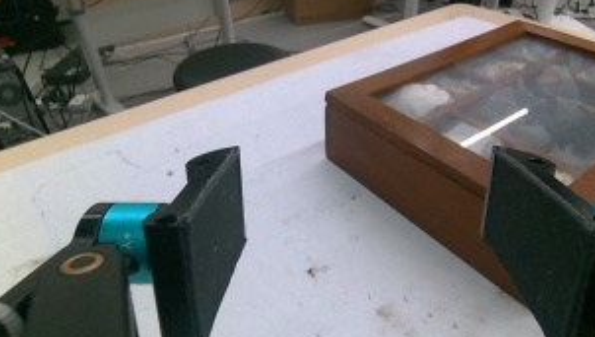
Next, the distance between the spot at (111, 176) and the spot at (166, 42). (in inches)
91.7 in.
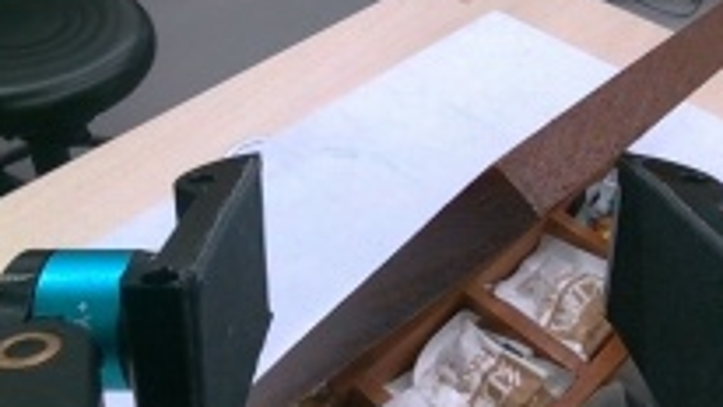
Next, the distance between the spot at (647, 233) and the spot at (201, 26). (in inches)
69.0 in.
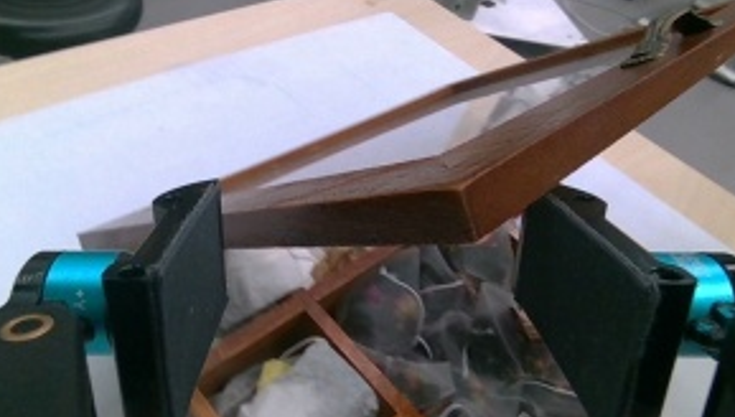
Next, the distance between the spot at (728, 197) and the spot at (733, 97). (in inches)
84.5 in.
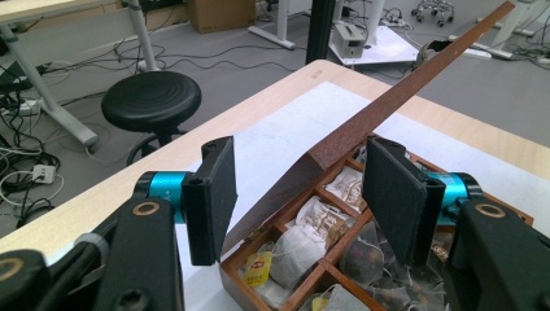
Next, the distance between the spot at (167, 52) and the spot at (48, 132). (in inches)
39.2 in.
